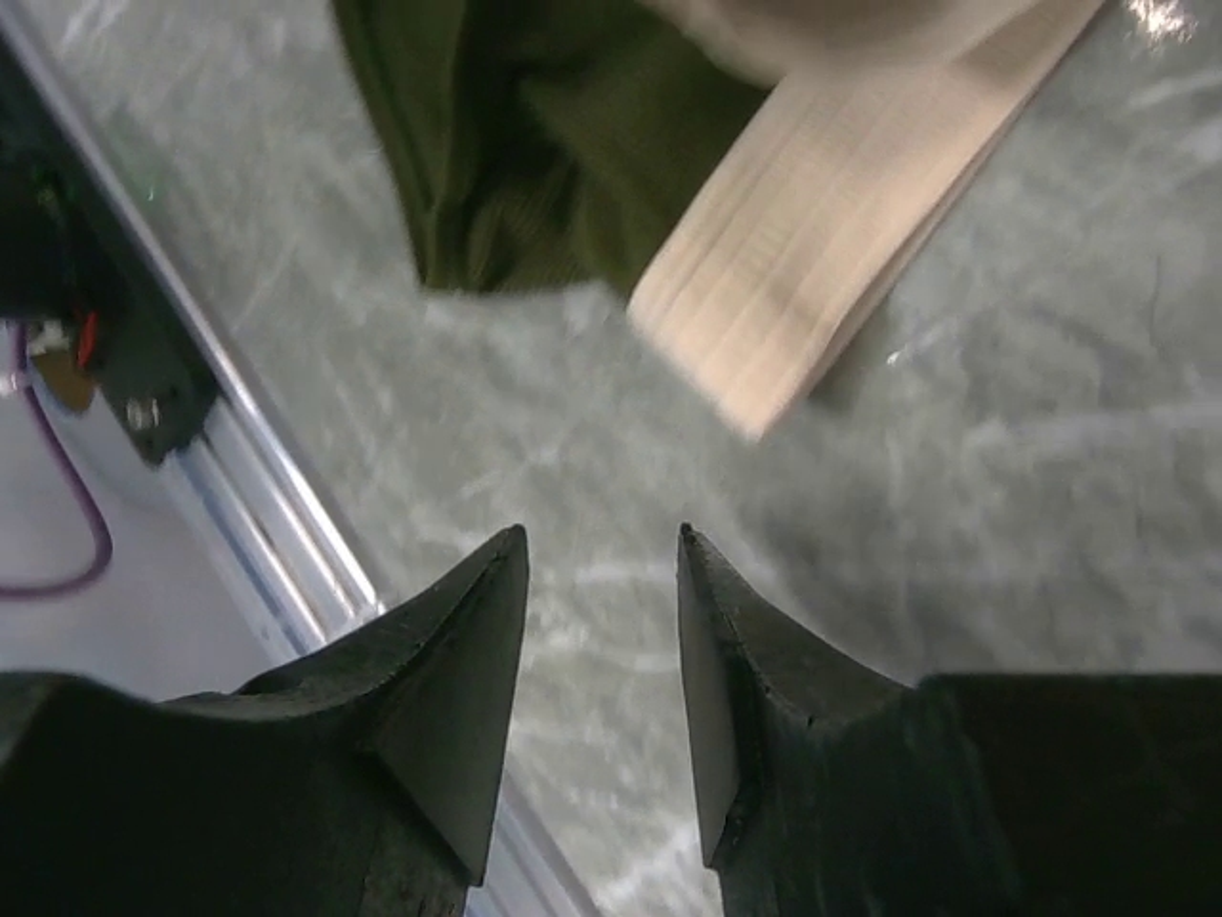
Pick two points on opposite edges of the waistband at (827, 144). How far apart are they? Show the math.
True span ≈ 3.9 cm
Edge pixels: (767, 99), (934, 225)
Span in pixels = sqrt((934 - 767)^2 + (225 - 99)^2) = 209 px
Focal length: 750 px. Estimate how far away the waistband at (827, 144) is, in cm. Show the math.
Depth = focal length * true span / span in pixels = 750 * 3.9 / 209 = 14.0 cm
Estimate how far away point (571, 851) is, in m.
0.26
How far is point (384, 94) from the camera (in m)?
0.18
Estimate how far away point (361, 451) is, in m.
0.26
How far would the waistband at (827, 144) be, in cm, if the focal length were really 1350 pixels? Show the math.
Depth = focal length * true span / span in pixels = 1350 * 3.9 / 209 = 25.2 cm
